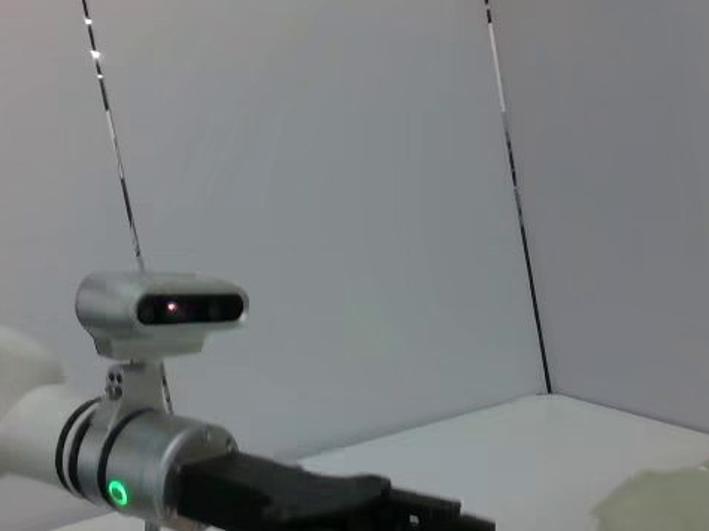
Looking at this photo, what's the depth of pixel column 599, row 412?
88.1 centimetres.
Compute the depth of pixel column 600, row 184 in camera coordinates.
83.0 centimetres.
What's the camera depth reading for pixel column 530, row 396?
99.3 centimetres.
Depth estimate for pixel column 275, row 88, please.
88.4 centimetres.
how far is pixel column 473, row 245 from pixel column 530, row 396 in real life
18.1 centimetres.
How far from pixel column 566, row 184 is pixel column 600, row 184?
5.5 centimetres.
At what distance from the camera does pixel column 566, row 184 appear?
88.1 centimetres.
